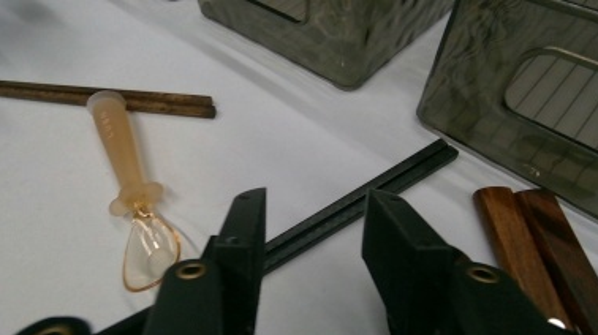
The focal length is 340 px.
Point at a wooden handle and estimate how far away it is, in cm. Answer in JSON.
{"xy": [582, 294], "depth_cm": 12.7}
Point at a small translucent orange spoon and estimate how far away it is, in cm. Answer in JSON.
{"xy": [154, 242], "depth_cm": 15.9}
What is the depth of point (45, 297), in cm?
15.1
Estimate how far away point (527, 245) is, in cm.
13.8
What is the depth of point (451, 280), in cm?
6.7
